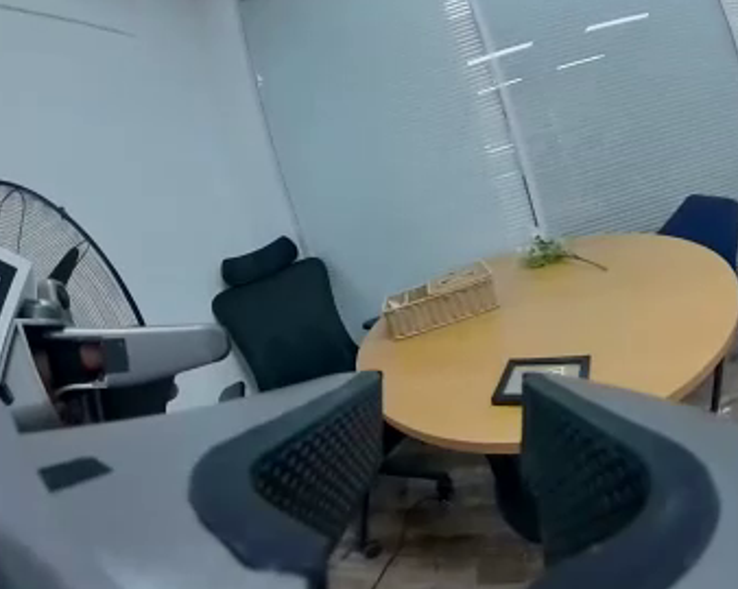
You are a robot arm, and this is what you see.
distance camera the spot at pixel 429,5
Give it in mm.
~961 millimetres

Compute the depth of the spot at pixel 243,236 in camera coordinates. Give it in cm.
~156.9 centimetres

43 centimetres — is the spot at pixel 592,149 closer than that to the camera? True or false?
false

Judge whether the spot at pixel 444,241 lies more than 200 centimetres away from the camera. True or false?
false

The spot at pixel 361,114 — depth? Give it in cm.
~123.7 centimetres

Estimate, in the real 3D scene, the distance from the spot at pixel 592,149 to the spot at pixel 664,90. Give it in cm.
~40.0 centimetres

